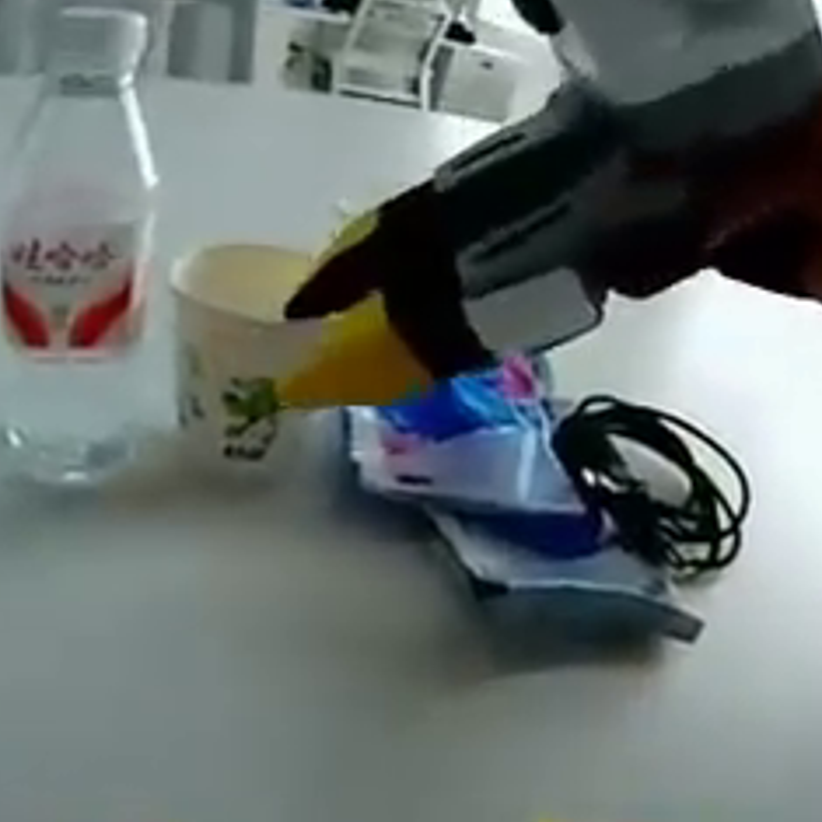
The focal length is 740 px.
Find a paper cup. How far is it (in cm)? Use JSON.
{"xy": [246, 323], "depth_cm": 24.6}
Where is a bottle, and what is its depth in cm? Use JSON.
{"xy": [82, 204], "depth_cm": 20.4}
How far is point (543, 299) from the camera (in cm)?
18.0
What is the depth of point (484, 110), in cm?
327.1
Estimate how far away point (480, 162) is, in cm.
21.8
